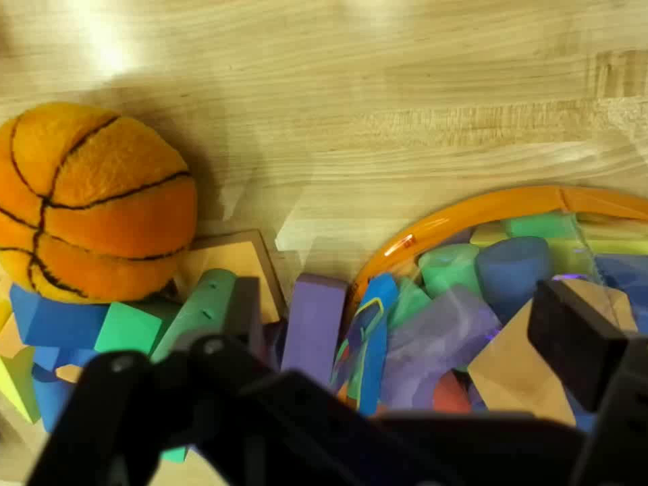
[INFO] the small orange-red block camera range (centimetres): 27
